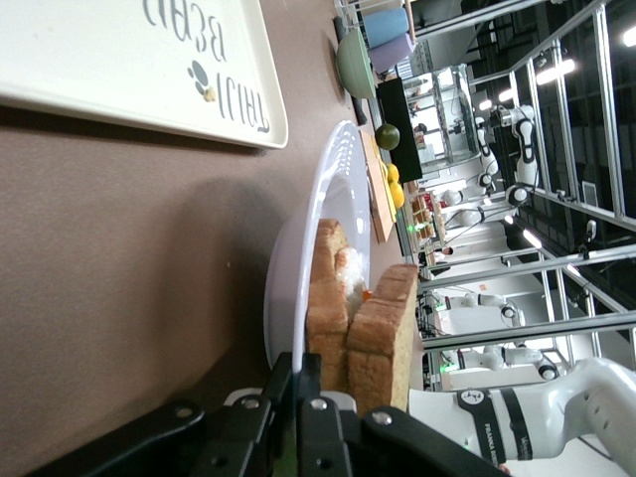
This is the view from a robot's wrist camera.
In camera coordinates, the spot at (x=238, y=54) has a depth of 27.3 cm.
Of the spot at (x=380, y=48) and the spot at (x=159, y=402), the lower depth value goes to the spot at (x=159, y=402).
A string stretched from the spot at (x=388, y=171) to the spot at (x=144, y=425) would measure 103.5 cm.
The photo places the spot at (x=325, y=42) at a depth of 67.6 cm.
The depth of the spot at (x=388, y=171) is 108.1 cm.
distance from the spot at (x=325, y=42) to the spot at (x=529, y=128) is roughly 194.0 cm
